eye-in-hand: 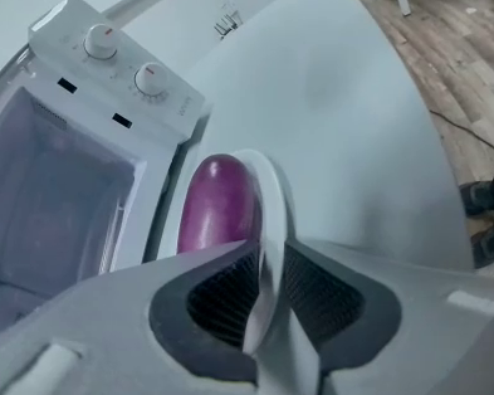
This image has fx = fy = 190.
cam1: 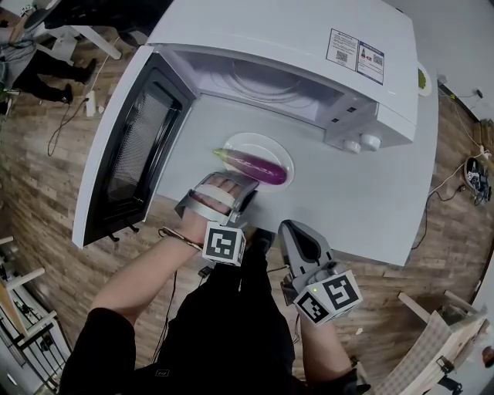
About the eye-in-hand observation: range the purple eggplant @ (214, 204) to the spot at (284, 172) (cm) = 6
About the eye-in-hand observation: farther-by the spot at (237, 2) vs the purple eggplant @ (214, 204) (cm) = 193
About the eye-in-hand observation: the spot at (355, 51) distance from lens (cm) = 12
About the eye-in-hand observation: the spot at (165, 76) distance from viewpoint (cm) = 20
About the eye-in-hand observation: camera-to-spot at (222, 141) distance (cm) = 22
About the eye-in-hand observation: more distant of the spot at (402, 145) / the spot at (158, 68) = spot at (158, 68)
